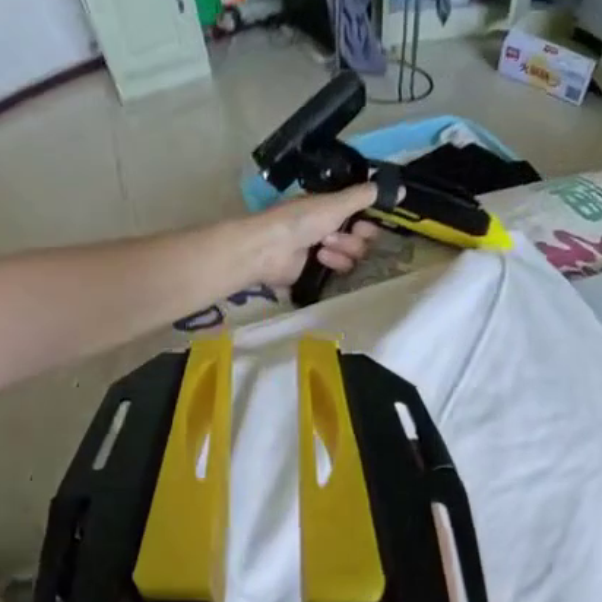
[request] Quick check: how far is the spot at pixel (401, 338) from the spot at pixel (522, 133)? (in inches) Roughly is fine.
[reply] It comes to 69 in.
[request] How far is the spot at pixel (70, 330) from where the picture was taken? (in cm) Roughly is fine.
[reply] It's roughly 27 cm from the lens.
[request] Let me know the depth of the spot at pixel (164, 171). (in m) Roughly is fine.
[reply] Maybe 1.62 m.
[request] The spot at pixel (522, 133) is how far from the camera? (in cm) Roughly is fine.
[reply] The spot at pixel (522, 133) sits about 162 cm away.
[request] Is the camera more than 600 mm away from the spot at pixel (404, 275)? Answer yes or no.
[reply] No
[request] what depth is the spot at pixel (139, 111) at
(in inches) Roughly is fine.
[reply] Roughly 77 in.
